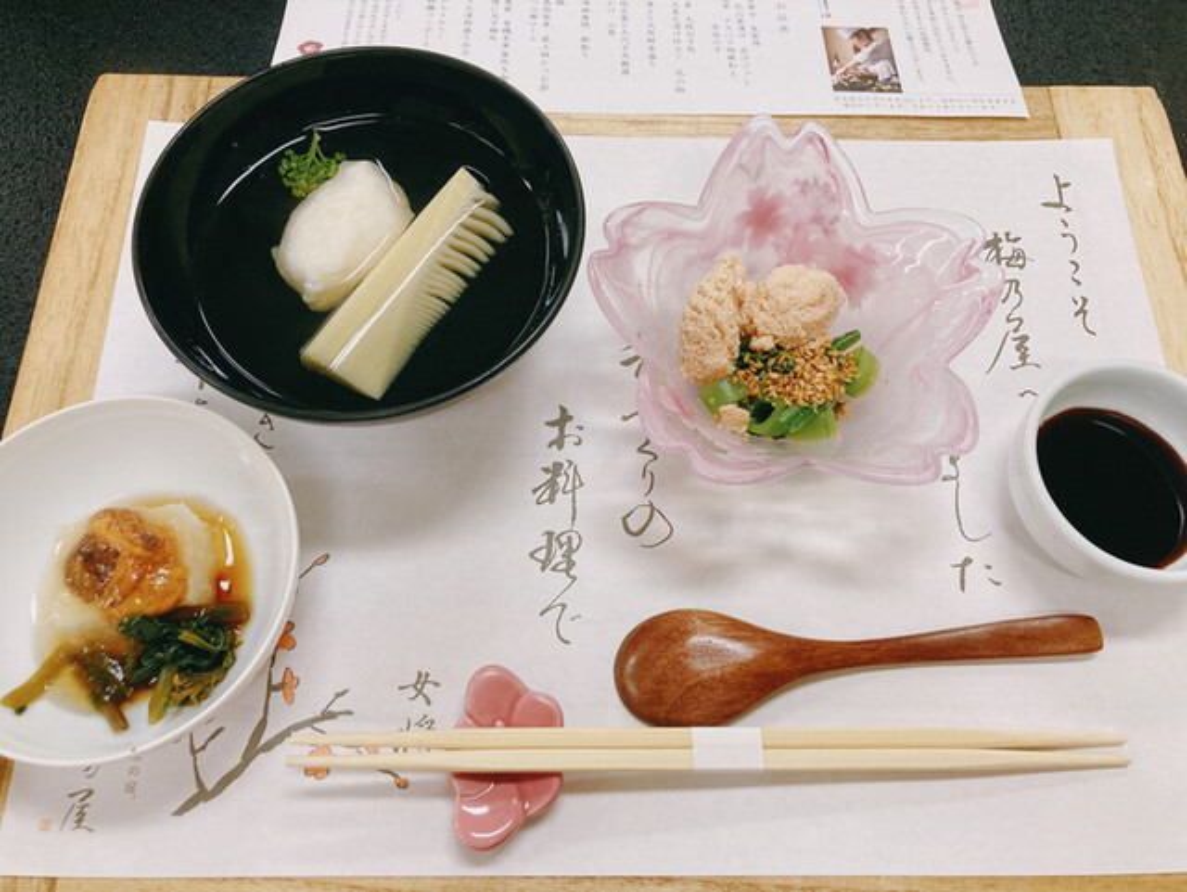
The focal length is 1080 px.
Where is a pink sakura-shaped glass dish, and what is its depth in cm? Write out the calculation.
Position in the image: (833, 236)
Opposite edges: (607, 221), (970, 395)
Size in pixels = √((970 − 607)² + (395 − 221)²) = 403 px
Actual size ≈ 12.6 cm
Depth = focal length × actual size ÷ size in pixels = 1080 × 12.6 ÷ 403 = 33.8 cm
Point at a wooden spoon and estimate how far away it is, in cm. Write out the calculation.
Position in the image: (770, 662)
Opposite edges: (614, 674), (1097, 633)
Size in pixels = √((1097 − 614)² + (674 − 633)²) = 485 px
Actual size ≈ 14.0 cm
Depth = focal length × actual size ÷ size in pixels = 1080 × 14.0 ÷ 485 = 31.2 cm
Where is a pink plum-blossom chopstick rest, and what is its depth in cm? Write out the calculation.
Position in the image: (503, 792)
Opposite edges: (492, 848), (512, 674)
Size in pixels = √((512 − 492)² + (848 − 674)²) = 175 px
Actual size ≈ 4.8 cm
Depth = focal length × actual size ÷ size in pixels = 1080 × 4.8 ÷ 175 = 29.6 cm
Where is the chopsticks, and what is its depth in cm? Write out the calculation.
Position in the image: (711, 750)
Opposite edges: (288, 757), (1126, 757)
Size in pixels = 1126 − 288 = 838 px
Actual size ≈ 23.1 cm
Depth = focal length × actual size ÷ size in pixels = 1080 × 23.1 ÷ 838 = 29.8 cm
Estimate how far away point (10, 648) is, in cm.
30.5
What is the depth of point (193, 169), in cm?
33.1
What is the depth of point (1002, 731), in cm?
30.8
